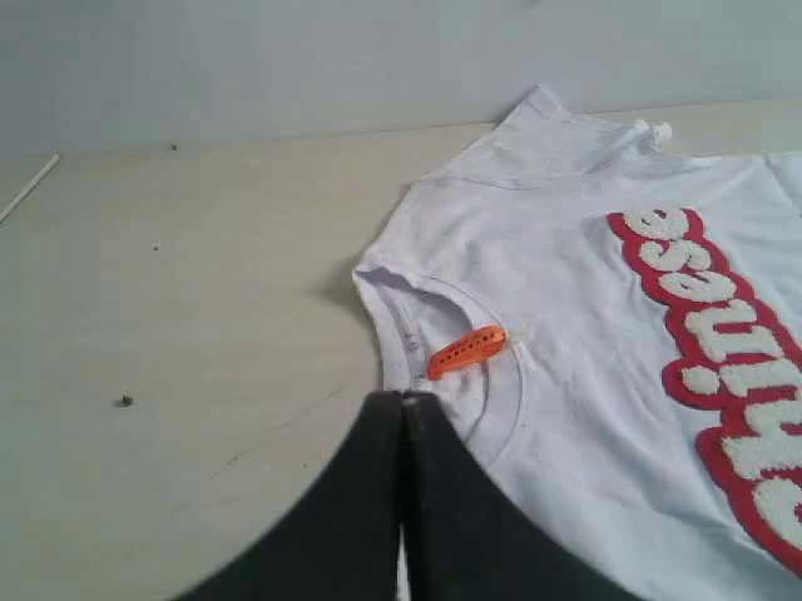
Input: If the gripper wants to steer clear of the tag, which way should it move laterally?
Output: Left.
Input: Hey, can you tell whether the gripper is left or right of the collar in this picture?
Output: Left.
Input: fingertips short of the collar after moving the gripper 20 inches forward? Write 1 for yes and 0 for no.
Output: 0
